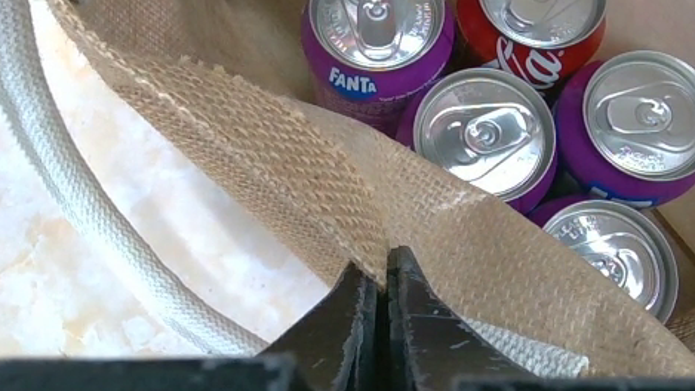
[request] Would choosing the red Coca-Cola can at <531, 0> be an error if the request was for whichever of the red Coca-Cola can at <531, 0> and the purple can at <377, 17> is further right in the image?
[reply] No.
[request] Loading items starting from the right side of the image, is the purple can at <377, 17> loaded before or after the red Coca-Cola can at <531, 0>?
[reply] After.
